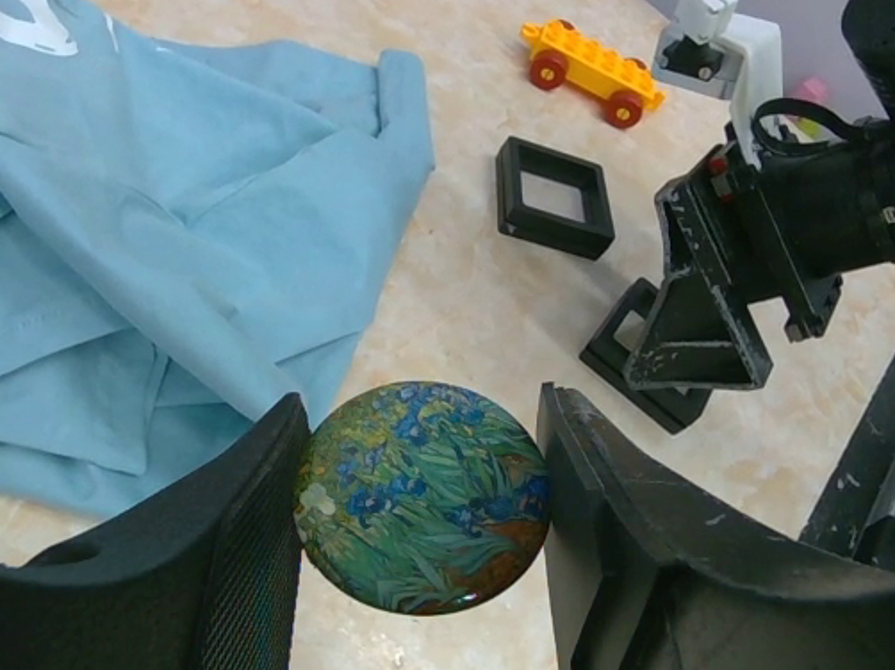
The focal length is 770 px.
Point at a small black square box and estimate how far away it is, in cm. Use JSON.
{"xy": [582, 237], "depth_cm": 47.0}
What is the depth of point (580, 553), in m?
0.106
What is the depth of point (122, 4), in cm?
46.1
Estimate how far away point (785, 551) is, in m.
0.073
